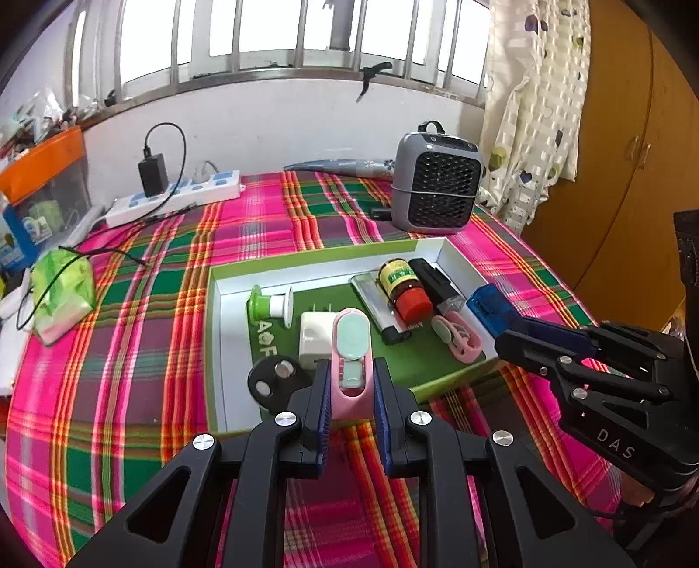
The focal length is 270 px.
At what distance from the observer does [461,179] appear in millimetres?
284

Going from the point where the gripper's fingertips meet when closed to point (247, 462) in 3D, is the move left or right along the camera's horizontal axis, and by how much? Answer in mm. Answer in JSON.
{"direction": "left", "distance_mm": 26}

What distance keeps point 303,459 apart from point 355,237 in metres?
0.28

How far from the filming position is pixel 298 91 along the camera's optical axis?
1.495 feet

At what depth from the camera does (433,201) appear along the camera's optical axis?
299mm

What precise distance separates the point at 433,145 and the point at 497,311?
207mm

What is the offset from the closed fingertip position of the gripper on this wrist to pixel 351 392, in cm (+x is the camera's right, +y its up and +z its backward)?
(0.1, -0.3, 2.7)

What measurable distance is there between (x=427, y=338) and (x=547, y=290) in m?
0.21

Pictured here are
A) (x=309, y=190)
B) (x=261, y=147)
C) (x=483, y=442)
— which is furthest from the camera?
(x=261, y=147)

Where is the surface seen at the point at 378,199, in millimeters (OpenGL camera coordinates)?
(48, 154, -406)

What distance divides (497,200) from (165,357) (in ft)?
2.41

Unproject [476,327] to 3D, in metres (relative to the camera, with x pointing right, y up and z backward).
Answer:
(0.120, -0.028, -0.231)

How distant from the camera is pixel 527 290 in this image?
0.918 feet

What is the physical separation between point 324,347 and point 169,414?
12.7 centimetres

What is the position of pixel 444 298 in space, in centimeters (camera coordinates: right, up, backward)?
(8.5, -0.1, -22.7)

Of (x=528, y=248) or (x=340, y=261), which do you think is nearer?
(x=340, y=261)

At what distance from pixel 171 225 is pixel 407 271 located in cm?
32.9

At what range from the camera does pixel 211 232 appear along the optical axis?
0.30 m

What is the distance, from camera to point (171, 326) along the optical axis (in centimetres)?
20.2

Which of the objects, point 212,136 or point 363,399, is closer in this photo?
point 363,399

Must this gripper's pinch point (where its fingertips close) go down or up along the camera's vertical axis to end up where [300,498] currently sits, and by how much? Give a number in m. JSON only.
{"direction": "down", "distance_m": 0.085}

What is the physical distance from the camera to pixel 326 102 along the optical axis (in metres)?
0.49

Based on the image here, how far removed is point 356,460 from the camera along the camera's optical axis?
0.15 meters

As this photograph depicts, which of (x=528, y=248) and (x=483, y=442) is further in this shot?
(x=528, y=248)

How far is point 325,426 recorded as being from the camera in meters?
0.08

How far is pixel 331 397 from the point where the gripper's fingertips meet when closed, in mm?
30

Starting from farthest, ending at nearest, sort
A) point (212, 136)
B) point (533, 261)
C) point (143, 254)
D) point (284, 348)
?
point (212, 136), point (533, 261), point (143, 254), point (284, 348)
